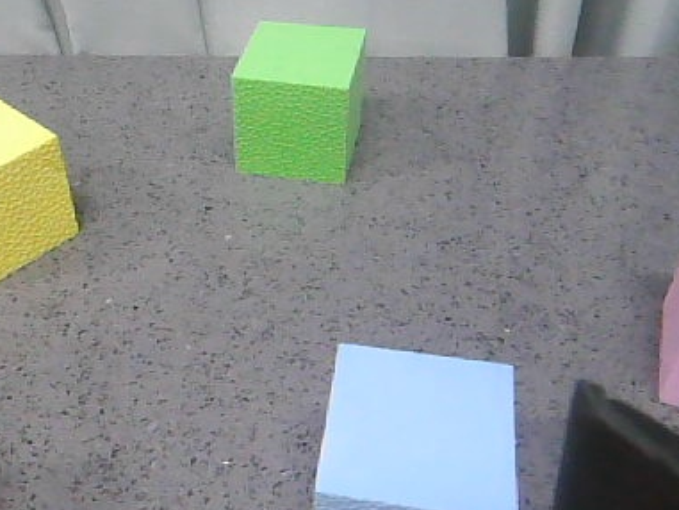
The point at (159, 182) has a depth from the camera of 472 millimetres.
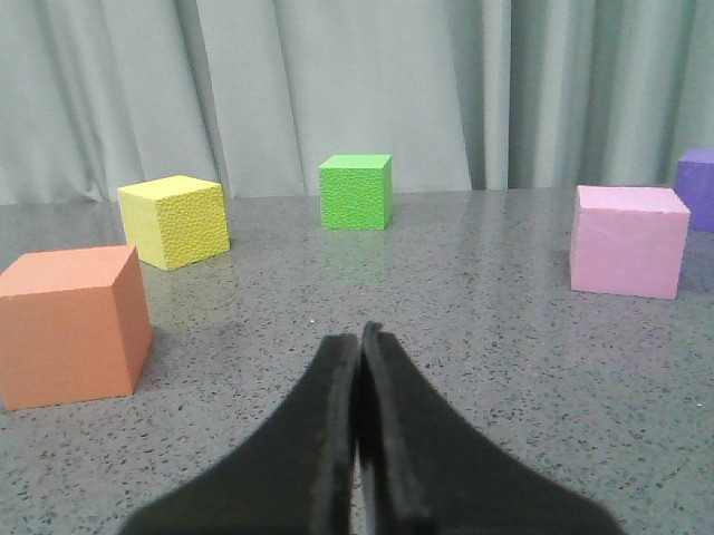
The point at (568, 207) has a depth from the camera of 561 millimetres.
